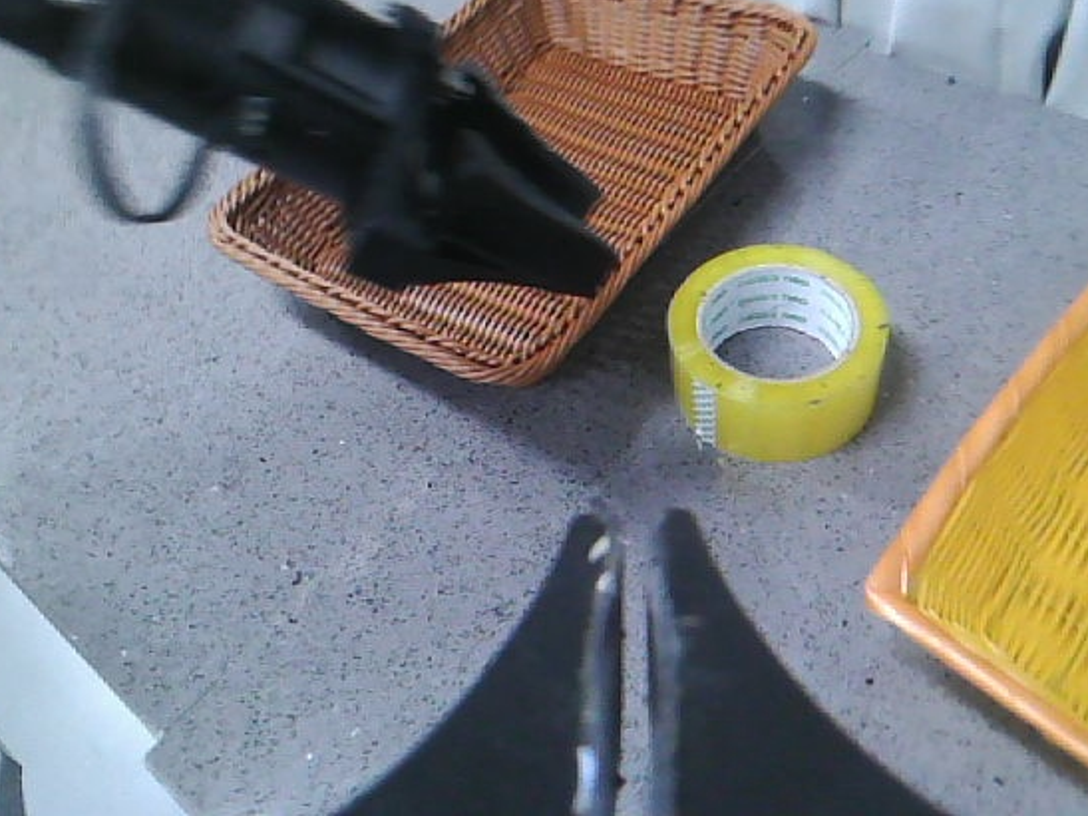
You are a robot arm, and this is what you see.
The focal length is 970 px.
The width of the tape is 0.11 m.
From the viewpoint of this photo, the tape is 0.47 m away.
